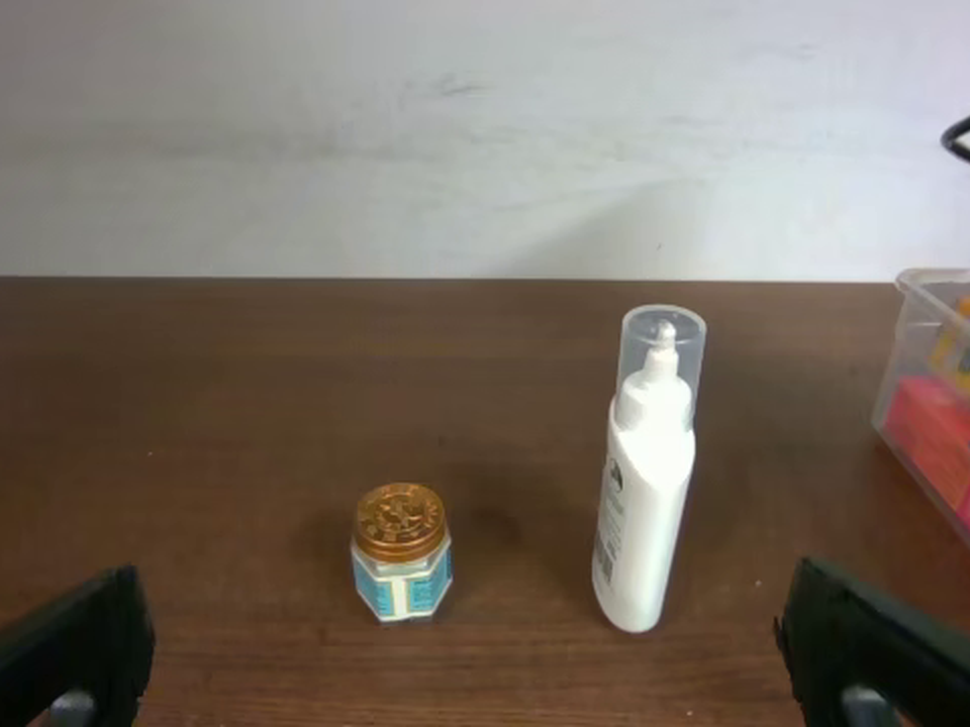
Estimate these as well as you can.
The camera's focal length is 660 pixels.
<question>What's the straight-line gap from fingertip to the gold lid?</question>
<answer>Roughly 18.4 centimetres</answer>
